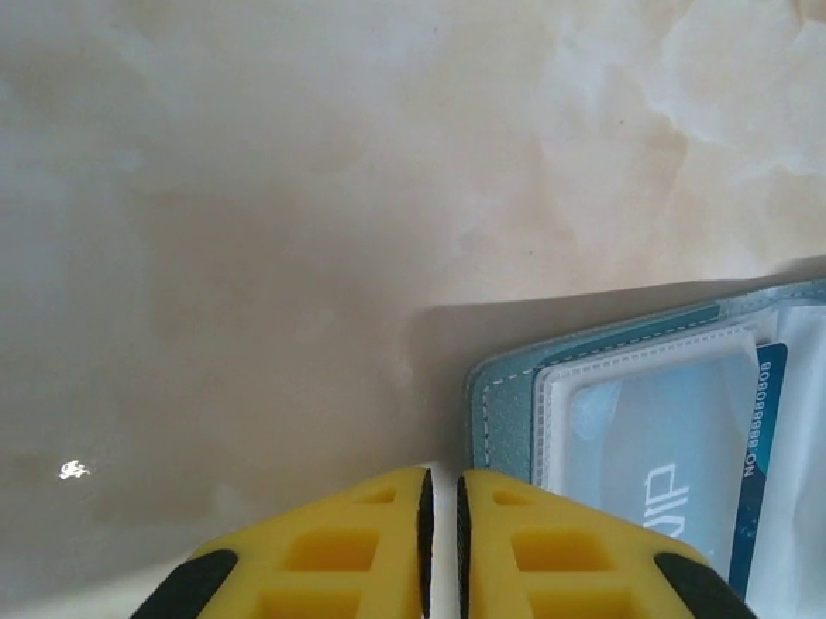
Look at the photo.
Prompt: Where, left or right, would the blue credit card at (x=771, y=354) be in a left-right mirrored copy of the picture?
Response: left

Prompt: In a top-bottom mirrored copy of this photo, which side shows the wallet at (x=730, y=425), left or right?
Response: right

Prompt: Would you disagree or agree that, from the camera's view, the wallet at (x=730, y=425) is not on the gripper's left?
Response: agree

